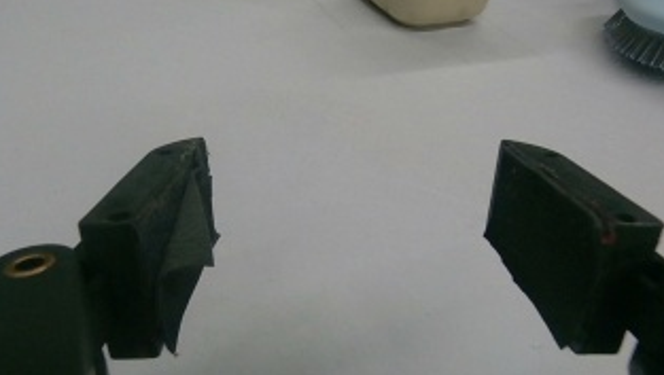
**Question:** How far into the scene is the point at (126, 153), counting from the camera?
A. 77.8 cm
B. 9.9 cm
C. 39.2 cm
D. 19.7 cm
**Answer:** D

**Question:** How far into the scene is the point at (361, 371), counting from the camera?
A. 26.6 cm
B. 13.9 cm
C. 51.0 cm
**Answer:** B

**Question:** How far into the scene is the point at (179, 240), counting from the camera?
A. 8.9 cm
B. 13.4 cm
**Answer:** A

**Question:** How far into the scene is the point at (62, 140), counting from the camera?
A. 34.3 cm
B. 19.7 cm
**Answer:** B

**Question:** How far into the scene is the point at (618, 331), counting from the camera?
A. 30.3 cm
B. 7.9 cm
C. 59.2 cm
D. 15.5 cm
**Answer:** B

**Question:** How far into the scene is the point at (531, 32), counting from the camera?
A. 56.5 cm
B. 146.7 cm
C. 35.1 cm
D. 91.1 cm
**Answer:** C

